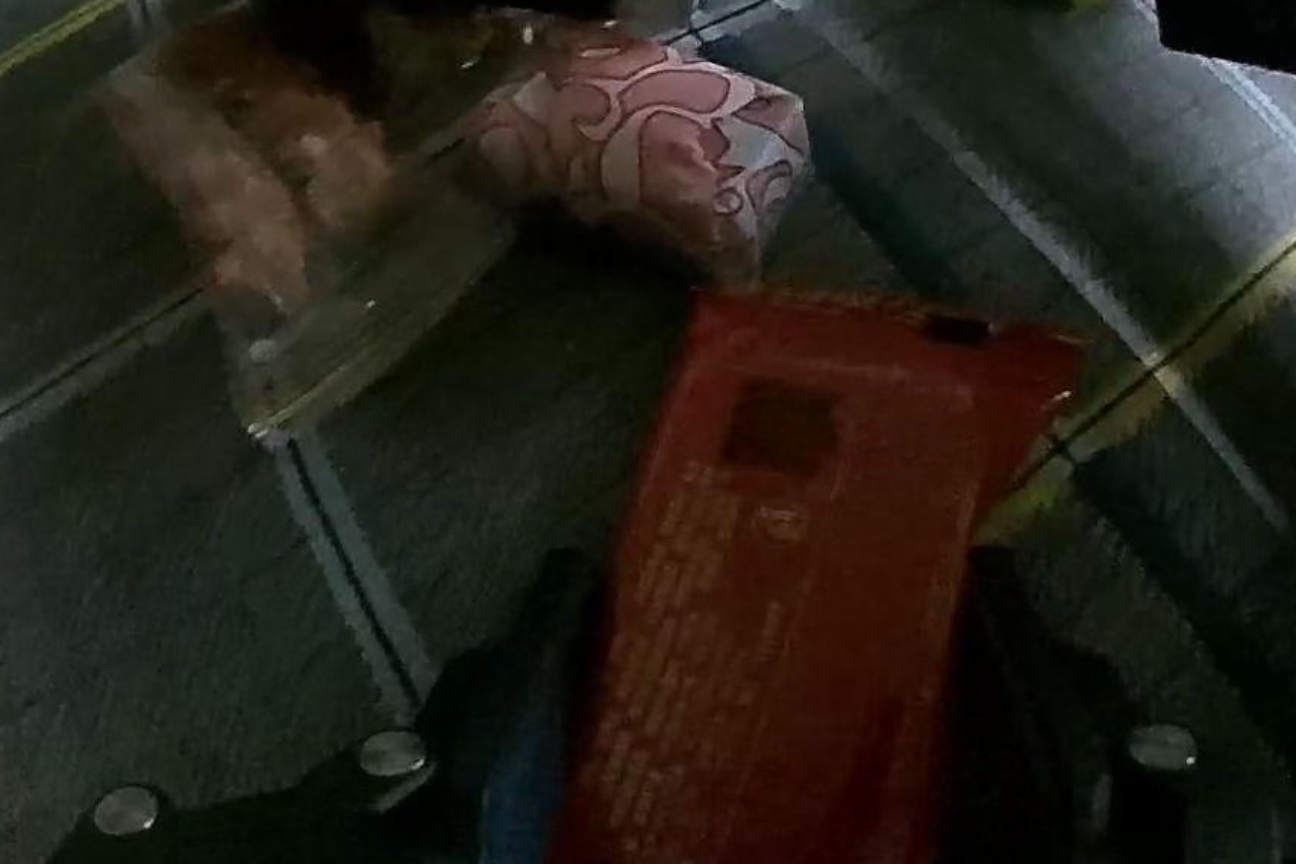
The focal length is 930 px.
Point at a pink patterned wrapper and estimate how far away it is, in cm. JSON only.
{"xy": [646, 152], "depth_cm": 14.0}
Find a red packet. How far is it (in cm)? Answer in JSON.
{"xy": [782, 669], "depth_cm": 11.0}
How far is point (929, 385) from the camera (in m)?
0.135
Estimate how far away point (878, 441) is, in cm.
12.9
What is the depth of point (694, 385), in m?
0.134
